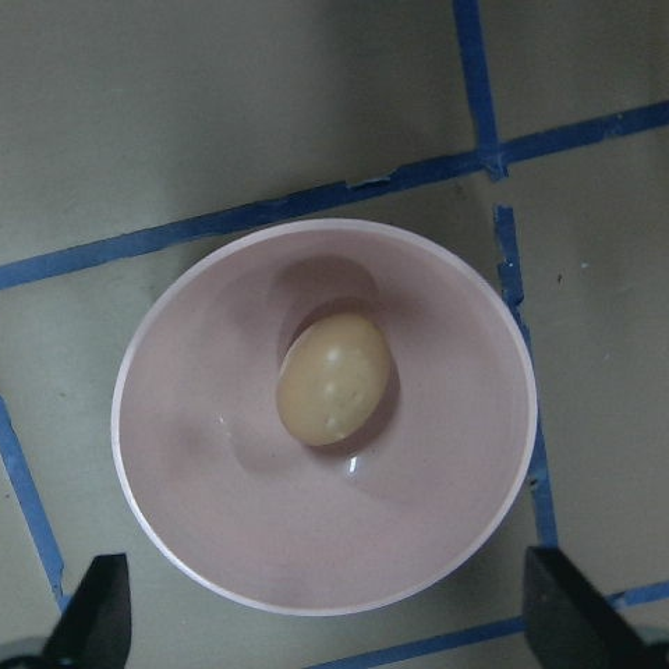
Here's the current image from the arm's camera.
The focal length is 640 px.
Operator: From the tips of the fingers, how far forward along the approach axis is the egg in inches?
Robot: 3 in
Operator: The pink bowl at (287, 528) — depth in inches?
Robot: 10 in
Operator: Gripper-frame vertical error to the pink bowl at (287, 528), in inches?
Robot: Down: 1 in
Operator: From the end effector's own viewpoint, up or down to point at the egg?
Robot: Up
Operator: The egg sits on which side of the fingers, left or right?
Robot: Right
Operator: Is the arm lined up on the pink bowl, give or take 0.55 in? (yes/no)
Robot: No
